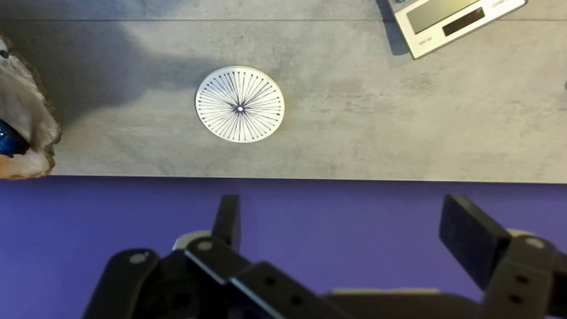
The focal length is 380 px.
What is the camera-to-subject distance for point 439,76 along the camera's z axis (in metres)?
0.417

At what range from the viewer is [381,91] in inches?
16.91

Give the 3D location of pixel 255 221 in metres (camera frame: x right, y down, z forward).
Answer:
(-0.038, 0.084, 0.509)

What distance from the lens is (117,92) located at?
1.431 feet

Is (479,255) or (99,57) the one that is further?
(99,57)

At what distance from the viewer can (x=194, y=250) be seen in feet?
0.364

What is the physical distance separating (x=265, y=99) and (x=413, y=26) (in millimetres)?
169

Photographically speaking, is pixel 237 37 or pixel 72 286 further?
pixel 72 286

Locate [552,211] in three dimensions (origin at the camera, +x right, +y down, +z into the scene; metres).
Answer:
(0.359, 0.070, 0.513)

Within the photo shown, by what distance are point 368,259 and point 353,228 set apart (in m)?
0.046

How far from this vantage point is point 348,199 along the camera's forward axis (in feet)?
1.735

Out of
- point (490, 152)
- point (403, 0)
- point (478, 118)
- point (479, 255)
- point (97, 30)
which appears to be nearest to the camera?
point (479, 255)

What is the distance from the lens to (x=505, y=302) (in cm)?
8.5

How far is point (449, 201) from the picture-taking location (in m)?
0.156

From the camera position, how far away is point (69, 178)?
0.553m

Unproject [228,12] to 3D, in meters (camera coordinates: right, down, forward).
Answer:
(-0.055, -0.146, 0.371)

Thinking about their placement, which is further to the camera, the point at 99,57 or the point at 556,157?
the point at 556,157

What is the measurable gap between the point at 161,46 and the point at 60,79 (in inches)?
5.27

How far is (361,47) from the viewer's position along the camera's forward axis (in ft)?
1.294

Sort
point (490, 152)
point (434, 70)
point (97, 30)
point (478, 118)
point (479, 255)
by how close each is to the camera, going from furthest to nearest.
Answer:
point (490, 152), point (478, 118), point (434, 70), point (97, 30), point (479, 255)

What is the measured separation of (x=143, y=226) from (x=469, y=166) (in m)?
0.444

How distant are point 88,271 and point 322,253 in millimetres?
301

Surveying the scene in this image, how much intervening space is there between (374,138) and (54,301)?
44.3 centimetres
